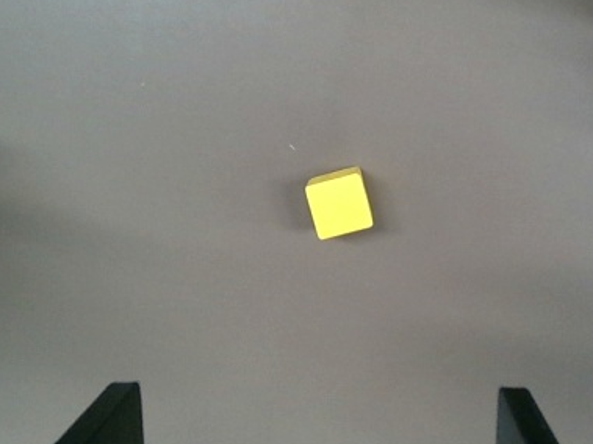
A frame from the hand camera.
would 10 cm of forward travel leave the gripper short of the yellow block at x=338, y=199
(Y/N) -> Y
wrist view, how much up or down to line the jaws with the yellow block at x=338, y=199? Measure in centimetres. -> 0.3 up
